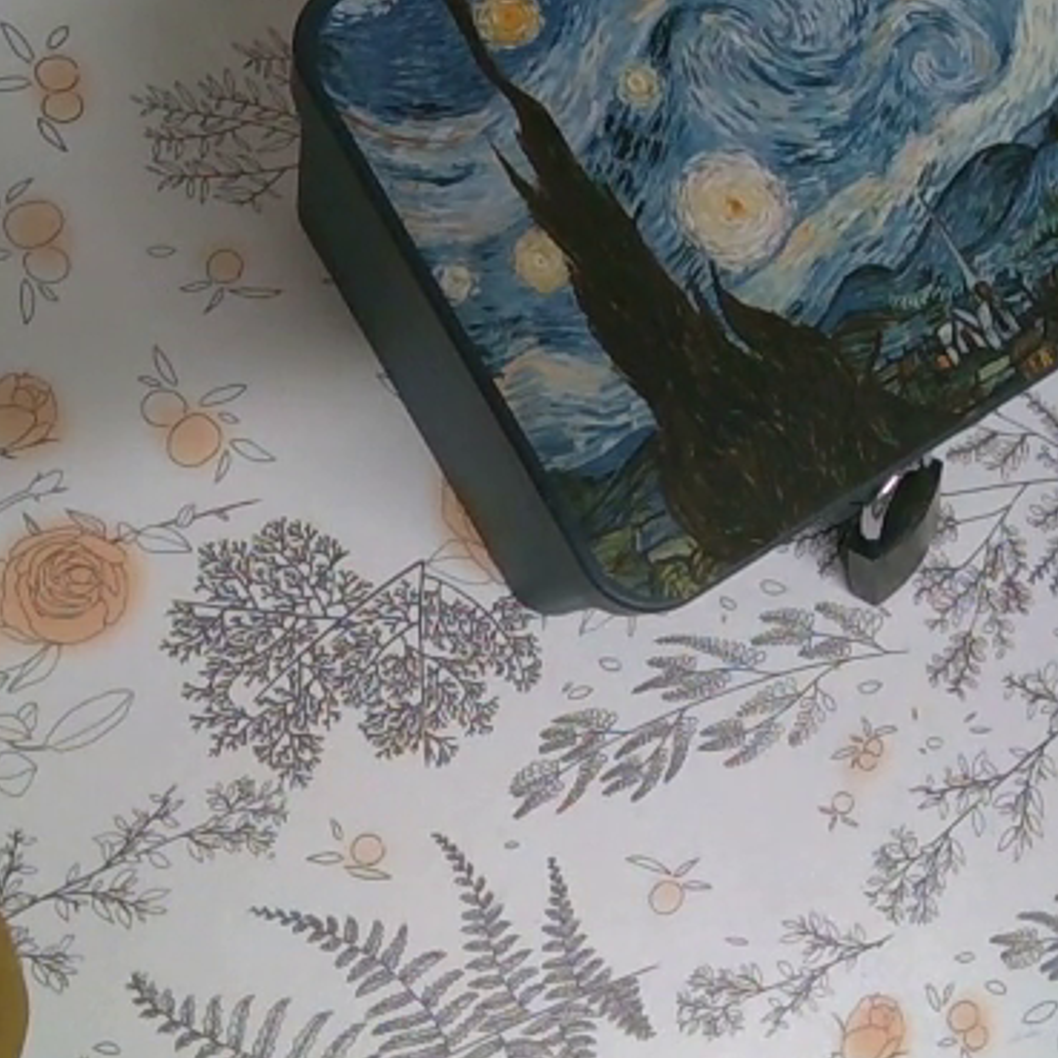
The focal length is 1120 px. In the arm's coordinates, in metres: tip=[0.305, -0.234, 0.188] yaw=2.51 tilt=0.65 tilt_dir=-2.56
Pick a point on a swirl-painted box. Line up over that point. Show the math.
Swirl-painted box: at (769, 196)
Spot straight below the gripper: (375, 803)
Offset right in the picture: about 0.066 m
Offset up in the picture: about 0.118 m
Picture right, in the arm's axes = (cos(yaw), sin(yaw)) = (cos(2.51), sin(2.51)) = (-0.807, 0.590)
Picture up, in the arm's axes = (-sin(yaw), cos(yaw)) = (-0.590, -0.807)
Move = offset right * picture right + offset up * picture up = 0.066 * (-0.807, 0.590) + 0.118 * (-0.590, -0.807) = (-0.123, -0.056) m
New position = tip + move = (0.305, -0.234) + (-0.123, -0.056) = (0.182, -0.290) m
Distance to move = sqrt((-0.123)^2 + (-0.056)^2) = 0.135 m
Lined up already (within 0.02 m)? 0.135 >= 0.02, so no
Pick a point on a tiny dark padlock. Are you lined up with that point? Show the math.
Tiny dark padlock: at (893, 534)
Spot straight below the gripper: (375, 803)
Offset right in the picture: about 0.118 m
Offset up in the picture: about 0.060 m
Picture right, in the arm's axes = (cos(yaw), sin(yaw)) = (cos(2.51), sin(2.51)) = (-0.807, 0.590)
Picture up, in the arm's axes = (-sin(yaw), cos(yaw)) = (-0.590, -0.807)
Move = offset right * picture right + offset up * picture up = 0.118 * (-0.807, 0.590) + 0.060 * (-0.590, -0.807) = (-0.131, 0.021) m
New position = tip + move = (0.305, -0.234) + (-0.131, 0.021) = (0.174, -0.213) m
Distance to move = sqrt((-0.131)^2 + 0.021^2) = 0.133 m
Lined up (within 0.02 m)? 0.133 >= 0.02, so no
